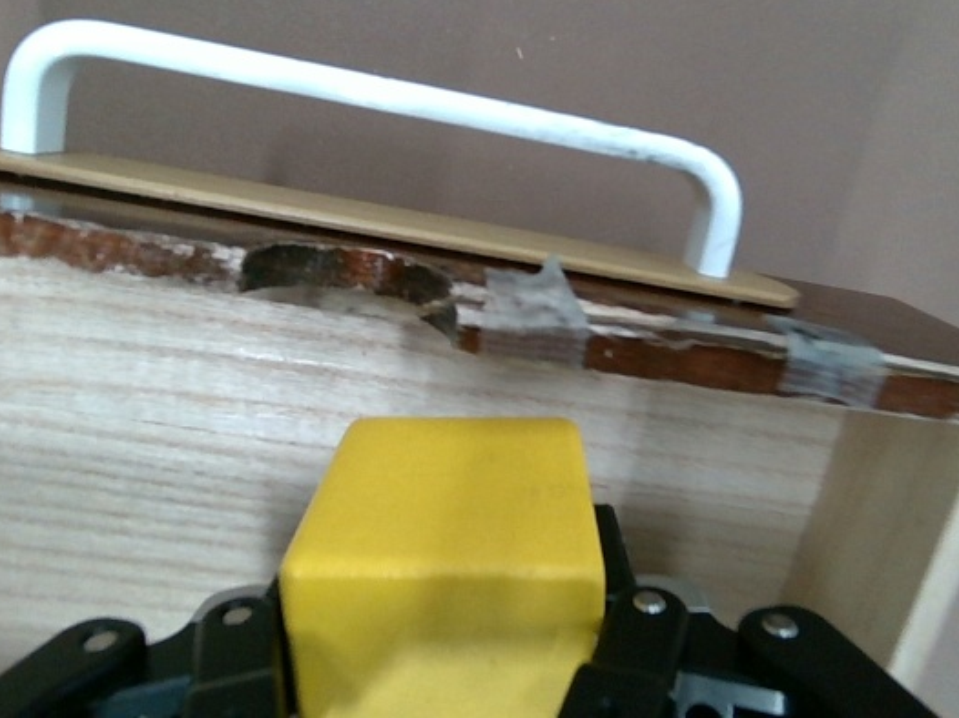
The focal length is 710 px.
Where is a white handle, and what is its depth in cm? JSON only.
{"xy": [37, 84], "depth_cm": 14.2}
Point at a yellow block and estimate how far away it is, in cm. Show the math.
Position in the image: (442, 580)
Endpoints: (281, 568), (602, 568)
Size in pixels = 602 − 281 = 321 px
Real size ≈ 4.9 cm
Distance = focal length × real size / size in pixels = 710 × 4.9 / 321 = 10.8 cm
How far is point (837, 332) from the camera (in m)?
0.152
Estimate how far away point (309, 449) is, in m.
0.204
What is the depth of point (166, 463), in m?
0.202
